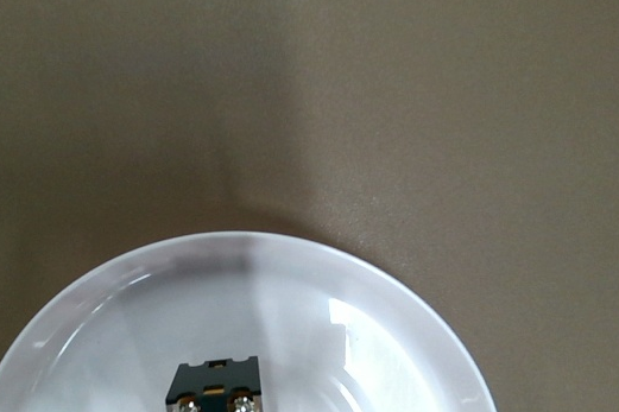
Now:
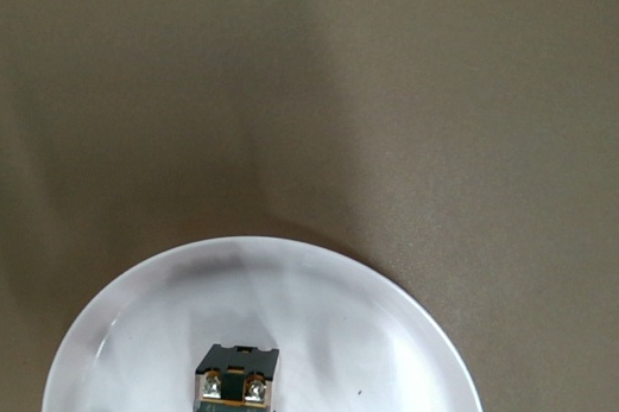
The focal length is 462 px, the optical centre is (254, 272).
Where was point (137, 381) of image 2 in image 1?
[98, 393]
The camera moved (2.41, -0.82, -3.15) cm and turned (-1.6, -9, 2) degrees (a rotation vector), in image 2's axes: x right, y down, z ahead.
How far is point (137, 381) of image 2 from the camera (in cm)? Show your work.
In image 1: (98, 393)
Lens distortion: small
With the camera's turn undone = (98, 393) rotated by (1.6, 9, -2) degrees = (180, 379)
Parallax in x = 180 − 137 = 43 px
Pixels from centre = 180 − 254 = -74 px
Depth = (focal length × move right − pixels from centre × move ahead) ÷ parallax = (462 × 2.41 − (-74) × (-3.15)) ÷ 43 = (1113.42 − 233.1) ÷ 43 = 880.32 ÷ 43 = 20.5 cm
